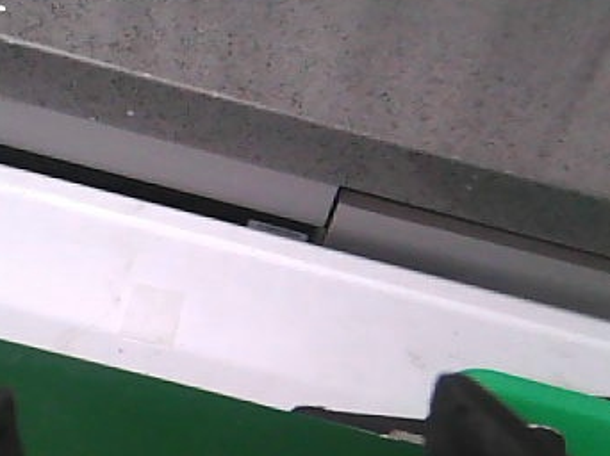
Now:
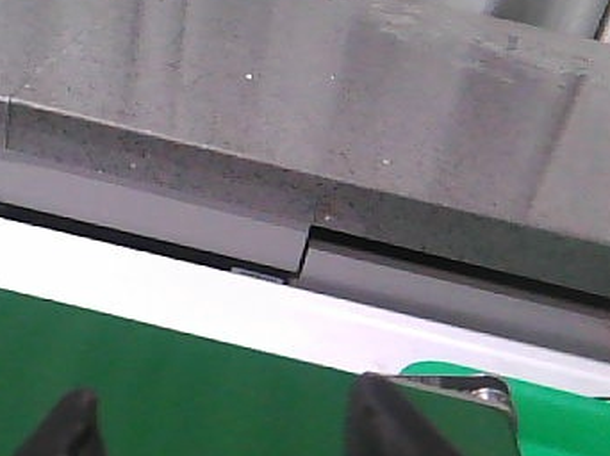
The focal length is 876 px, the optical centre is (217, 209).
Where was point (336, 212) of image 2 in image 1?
[372, 174]
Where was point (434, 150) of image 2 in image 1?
[498, 80]
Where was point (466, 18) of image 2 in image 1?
out of view
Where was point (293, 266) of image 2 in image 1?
[320, 220]
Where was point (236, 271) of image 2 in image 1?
[252, 225]
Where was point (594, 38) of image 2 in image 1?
out of view
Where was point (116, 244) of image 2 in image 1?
[115, 190]
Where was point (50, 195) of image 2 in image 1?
[36, 136]
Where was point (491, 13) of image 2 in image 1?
out of view
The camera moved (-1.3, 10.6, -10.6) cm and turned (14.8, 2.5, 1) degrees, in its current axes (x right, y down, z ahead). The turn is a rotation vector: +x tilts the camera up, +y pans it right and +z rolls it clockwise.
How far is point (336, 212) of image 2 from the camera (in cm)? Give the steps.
In image 1: (372, 174)
Lens distortion: small
Corrected for the turn = (372, 174) rotated by (-14.8, -2.5, -1) degrees = (337, 400)
Shift in y = 400 - 212 = 188 px
Pixels from centre = 400 - 209 = 191 px
Depth = (focal length · move down - pixels from centre · move ahead) / shift = (876 · 10.6 - 191 · (-10.6)) / 188 = (9285.6 - (-2024.6)) / 188 = 11310.2 / 188 = 60.2 cm
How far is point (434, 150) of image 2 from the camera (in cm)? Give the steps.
In image 1: (498, 80)
Lens distortion: small
Corrected for the turn = (498, 80) rotated by (-14.8, -2.5, -1) degrees = (455, 303)
Shift in y = 303 - 150 = 153 px
Pixels from centre = 303 - 209 = 94 px
Depth = (focal length · move down - pixels from centre · move ahead) / shift = (876 · 10.6 - 94 · (-10.6)) / 153 = (9285.6 - (-996.4)) / 153 = 10282 / 153 = 67.2 cm
